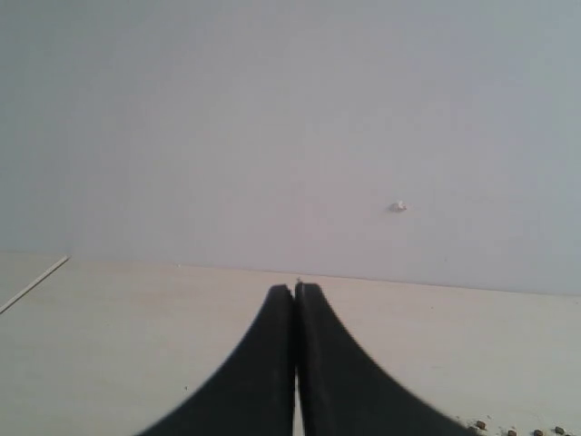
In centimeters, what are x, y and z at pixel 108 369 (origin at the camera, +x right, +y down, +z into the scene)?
(-19.1, 18.2, 47.8)

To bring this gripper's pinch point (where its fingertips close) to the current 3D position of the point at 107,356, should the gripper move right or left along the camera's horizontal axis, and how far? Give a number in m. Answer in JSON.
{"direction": "left", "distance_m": 0.202}

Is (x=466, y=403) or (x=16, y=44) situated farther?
(x=16, y=44)

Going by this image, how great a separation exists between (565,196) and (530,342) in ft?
0.71

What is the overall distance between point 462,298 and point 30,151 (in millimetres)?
675

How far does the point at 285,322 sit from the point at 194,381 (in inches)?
16.53

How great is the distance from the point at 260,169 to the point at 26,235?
1.278 ft

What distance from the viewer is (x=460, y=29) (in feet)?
1.86

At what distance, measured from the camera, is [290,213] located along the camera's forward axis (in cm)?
67.4

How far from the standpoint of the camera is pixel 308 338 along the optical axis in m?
0.09

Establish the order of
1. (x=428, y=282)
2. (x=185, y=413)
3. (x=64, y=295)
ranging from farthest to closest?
(x=428, y=282), (x=64, y=295), (x=185, y=413)

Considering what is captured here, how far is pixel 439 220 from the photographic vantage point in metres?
0.67

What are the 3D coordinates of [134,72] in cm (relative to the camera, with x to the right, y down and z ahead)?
(-20.8, -16.9, 60.7)

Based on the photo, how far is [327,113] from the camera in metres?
0.61

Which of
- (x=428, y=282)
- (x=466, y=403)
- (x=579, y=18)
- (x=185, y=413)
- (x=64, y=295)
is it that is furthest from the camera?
(x=428, y=282)

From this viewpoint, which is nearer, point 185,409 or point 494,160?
point 185,409

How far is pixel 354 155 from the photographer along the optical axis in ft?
2.08

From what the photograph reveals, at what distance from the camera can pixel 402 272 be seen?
701 mm

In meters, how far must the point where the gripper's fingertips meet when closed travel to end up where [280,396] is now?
0.05

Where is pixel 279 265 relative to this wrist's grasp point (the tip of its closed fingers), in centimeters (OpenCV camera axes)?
(-1.7, 7.6, 58.8)

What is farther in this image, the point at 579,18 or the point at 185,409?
the point at 579,18

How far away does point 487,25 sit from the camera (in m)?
0.56

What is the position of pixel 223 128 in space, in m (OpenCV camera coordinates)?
(-0.092, -0.098, 0.629)

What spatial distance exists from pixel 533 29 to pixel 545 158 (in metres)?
0.17

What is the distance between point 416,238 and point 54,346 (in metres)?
0.50

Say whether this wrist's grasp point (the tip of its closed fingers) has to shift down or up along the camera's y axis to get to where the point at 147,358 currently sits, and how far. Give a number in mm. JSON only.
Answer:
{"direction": "down", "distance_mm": 146}

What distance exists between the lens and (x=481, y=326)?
60.5 centimetres
